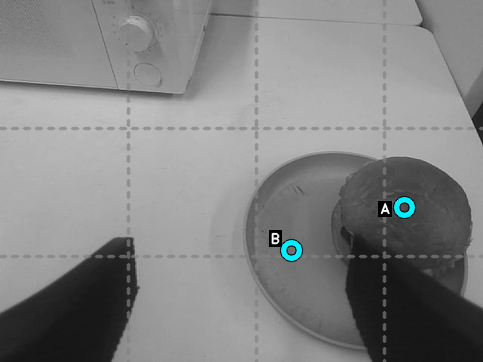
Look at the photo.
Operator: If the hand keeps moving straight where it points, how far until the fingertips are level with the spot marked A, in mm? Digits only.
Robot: 138
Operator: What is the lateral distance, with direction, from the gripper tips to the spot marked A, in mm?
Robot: 119 to the right
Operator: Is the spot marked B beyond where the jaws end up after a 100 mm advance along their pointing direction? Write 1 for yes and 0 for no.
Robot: 1
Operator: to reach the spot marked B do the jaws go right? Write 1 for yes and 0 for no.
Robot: 1
